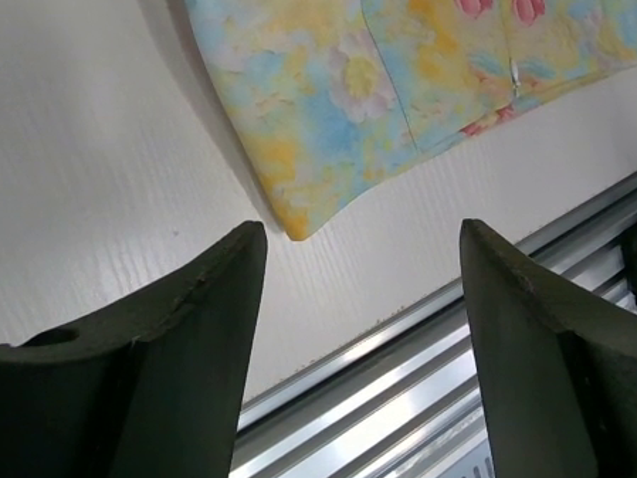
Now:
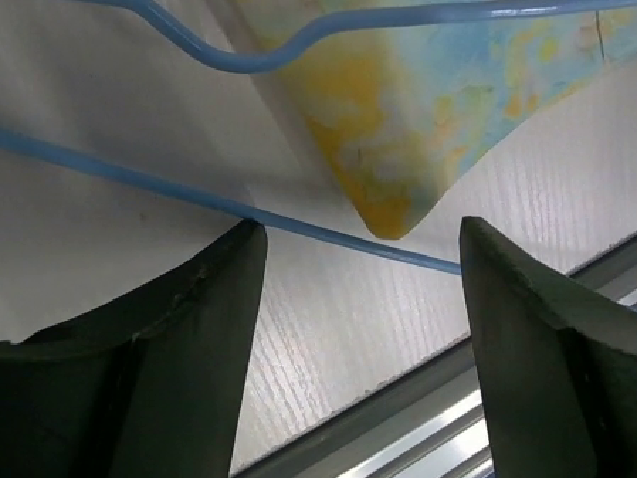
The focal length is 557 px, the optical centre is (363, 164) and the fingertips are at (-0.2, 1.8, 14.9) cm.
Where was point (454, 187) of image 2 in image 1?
[336, 216]
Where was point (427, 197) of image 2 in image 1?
[319, 219]
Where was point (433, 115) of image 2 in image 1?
[322, 175]
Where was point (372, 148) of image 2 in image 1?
[289, 189]
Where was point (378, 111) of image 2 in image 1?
[292, 170]
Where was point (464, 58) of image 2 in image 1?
[337, 148]
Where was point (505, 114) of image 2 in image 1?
[363, 178]
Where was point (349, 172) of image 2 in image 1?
[277, 200]
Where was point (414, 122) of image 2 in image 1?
[312, 177]
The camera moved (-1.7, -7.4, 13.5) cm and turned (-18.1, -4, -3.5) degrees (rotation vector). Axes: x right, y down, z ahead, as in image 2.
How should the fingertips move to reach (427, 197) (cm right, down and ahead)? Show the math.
Same point in image 1: (319, 219)
Lens distortion: small
Corrected for the turn = (319, 219) rotated by (18.1, 4, 3.5) degrees = (360, 39)
Disparity in y = 39 - 197 = -158 px
Pixels from centre = 39 - 164 = -125 px
Depth = (focal length * move down - pixels from centre * move ahead) / disparity = (557 * (-7.4) - (-125) * 13.5) / (-158) = (-4121.8 - (-1687.5)) / (-158) = -2434.3 / (-158) = 15.4 cm
Right of the camera = (x - centre x) * depth / focal length = (427 - 363) * 15.4 / 557 = 1.8 cm
Down from the camera = (y - centre y) * depth / focal length = (197 - 164) * 15.4 / 557 = 0.9 cm
From the fingertips = (right, down, depth) - fingertips = (1.8, 0.9, 15.4) - (-0.2, 1.8, 14.9) = (2.0, -0.9, 0.5) cm
Would closing now pinch that exact spot? maybe
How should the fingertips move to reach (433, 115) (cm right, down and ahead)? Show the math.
Same point in image 1: (322, 175)
Lens distortion: small
Corrected for the turn = (322, 175) rotated by (18.1, 4, 3.5) degrees = (365, -7)
Disparity in y = -7 - 115 = -122 px
Pixels from centre = -7 - 164 = -171 px
Depth = (focal length * move down - pixels from centre * move ahead) / disparity = (557 * (-7.4) - (-171) * 13.5) / (-122) = (-4121.8 - (-2308.5)) / (-122) = -1813.3 / (-122) = 14.9 cm
Right of the camera = (x - centre x) * depth / focal length = (433 - 363) * 14.9 / 557 = 1.9 cm
Down from the camera = (y - centre y) * depth / focal length = (115 - 164) * 14.9 / 557 = -1.3 cm
From the fingertips = (right, down, depth) - fingertips = (1.9, -1.3, 14.9) - (-0.2, 1.8, 14.9) = (2.1, -3.1, 0.0) cm
Would closing now pinch that exact spot? no
